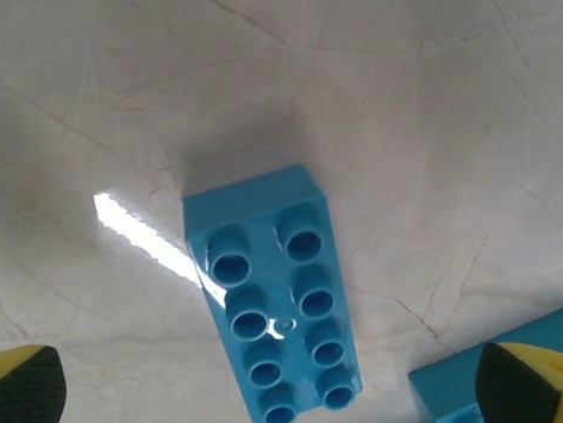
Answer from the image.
In the real scene, the spot at (77, 130) and the spot at (519, 216) are separated by twelve centimetres, point to point.
From the viewpoint of this photo, the spot at (542, 205) is fourteen centimetres away.
The distance of the spot at (526, 91) from the spot at (58, 409) is about thirteen centimetres.
Comparing how far the spot at (519, 216) and the spot at (77, 130) are from the camera, the nearer is the spot at (77, 130).
Along the camera's viewing axis, the spot at (246, 92) is eleven centimetres out.
The range from the camera to the spot at (526, 91) is twelve centimetres.
In camera coordinates, the spot at (279, 389) has a depth of thirteen centimetres.
The spot at (58, 409) is at a depth of nine centimetres.
